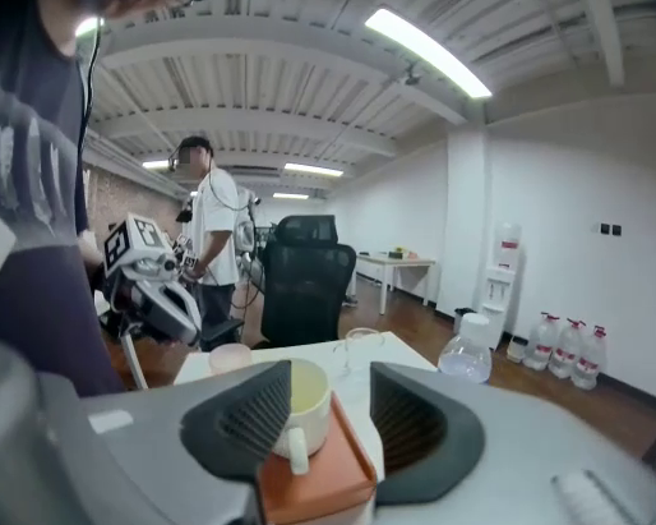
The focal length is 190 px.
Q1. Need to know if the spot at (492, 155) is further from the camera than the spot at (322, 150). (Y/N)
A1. N

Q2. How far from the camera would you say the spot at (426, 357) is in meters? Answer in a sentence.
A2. From the lens, the spot at (426, 357) is about 1.54 m away.

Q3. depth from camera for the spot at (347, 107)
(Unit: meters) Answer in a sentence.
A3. Looking through the camera, the spot at (347, 107) is about 2.26 m away.

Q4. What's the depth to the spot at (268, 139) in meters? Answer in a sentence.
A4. In this image, the depth of the spot at (268, 139) is roughly 3.26 m.

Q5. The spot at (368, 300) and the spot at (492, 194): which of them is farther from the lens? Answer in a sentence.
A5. Of the pair the spot at (368, 300) and the spot at (492, 194), the one farther out is the spot at (368, 300).

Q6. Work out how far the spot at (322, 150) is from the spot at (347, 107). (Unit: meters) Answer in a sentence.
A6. The segment joining the spot at (322, 150) and the spot at (347, 107) has a length of 1.58 m.

